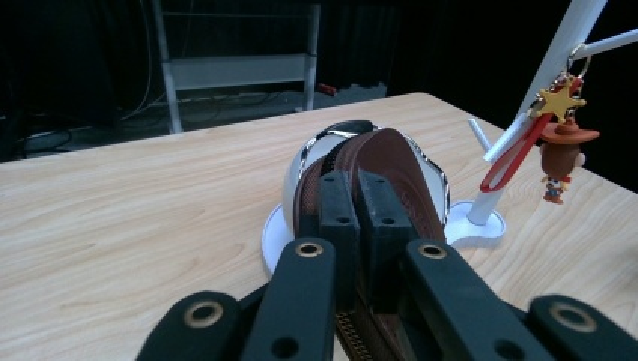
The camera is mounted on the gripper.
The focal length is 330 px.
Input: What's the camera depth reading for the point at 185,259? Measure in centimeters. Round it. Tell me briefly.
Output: Maybe 29 centimetres.
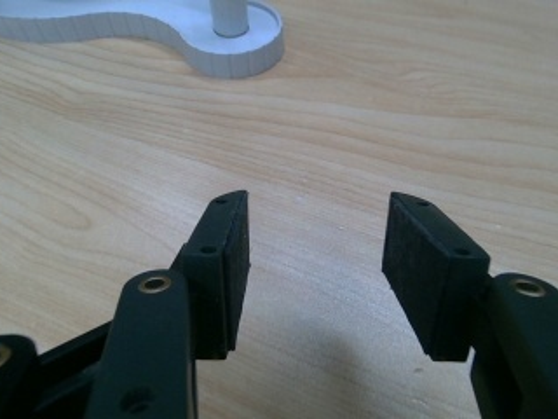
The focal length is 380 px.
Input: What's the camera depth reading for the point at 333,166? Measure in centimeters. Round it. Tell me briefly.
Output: Maybe 17 centimetres.
